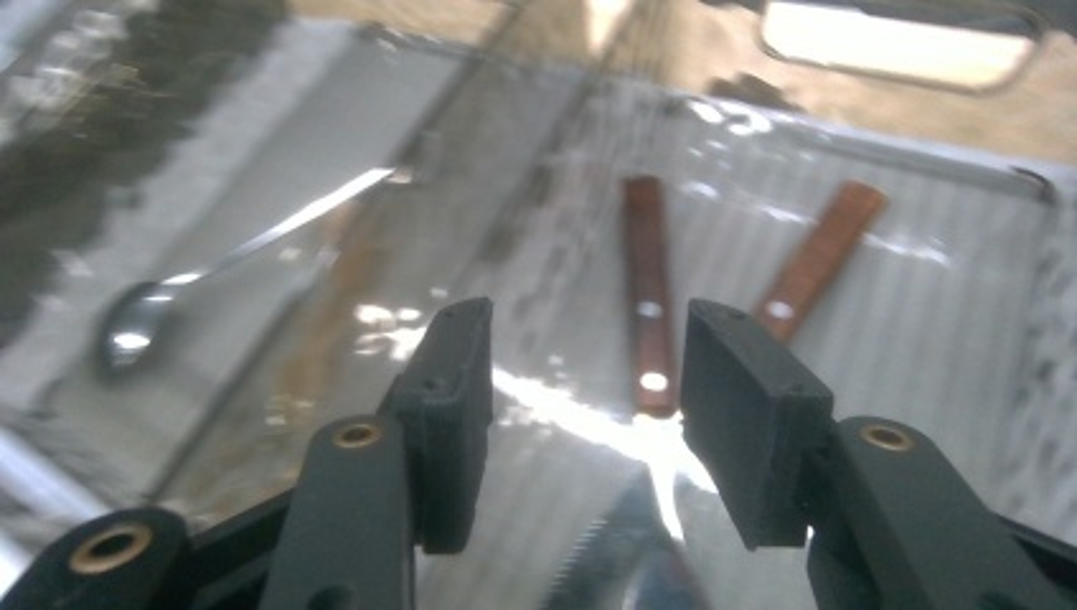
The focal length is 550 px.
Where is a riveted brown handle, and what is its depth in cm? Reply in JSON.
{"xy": [814, 265], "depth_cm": 19.4}
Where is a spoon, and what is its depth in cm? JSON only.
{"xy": [133, 324], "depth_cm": 23.3}
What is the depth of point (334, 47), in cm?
30.8
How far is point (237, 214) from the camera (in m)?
0.267
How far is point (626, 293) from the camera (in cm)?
21.2
